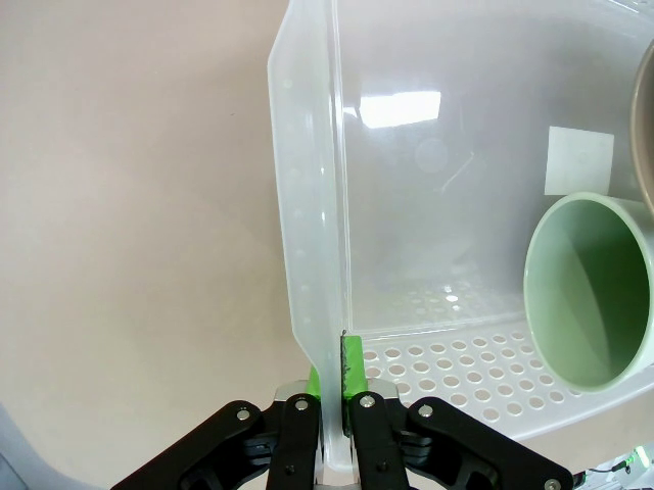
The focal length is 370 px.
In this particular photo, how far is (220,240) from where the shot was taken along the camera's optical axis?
0.199 m

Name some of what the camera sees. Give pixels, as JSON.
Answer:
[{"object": "basket", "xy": [308, 204]}]

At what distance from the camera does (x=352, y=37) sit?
16.4cm

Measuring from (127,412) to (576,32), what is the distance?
42.6cm

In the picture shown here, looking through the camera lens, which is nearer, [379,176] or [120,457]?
[379,176]

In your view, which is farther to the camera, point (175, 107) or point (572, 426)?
point (572, 426)

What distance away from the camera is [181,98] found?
0.557ft

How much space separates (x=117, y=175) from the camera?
187 millimetres

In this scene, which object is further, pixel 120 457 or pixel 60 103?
pixel 120 457

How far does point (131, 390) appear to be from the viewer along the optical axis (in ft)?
0.814

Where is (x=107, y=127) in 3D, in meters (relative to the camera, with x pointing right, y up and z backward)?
(-0.124, 0.070, -0.176)

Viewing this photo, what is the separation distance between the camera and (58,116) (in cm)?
17.3

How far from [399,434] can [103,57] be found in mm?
225

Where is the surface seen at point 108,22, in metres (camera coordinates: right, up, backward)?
(-0.121, 0.127, -0.152)

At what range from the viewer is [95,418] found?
26.8 centimetres

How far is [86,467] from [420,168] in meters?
0.454

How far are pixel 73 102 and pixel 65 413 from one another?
0.942 ft

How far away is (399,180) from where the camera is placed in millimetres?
189
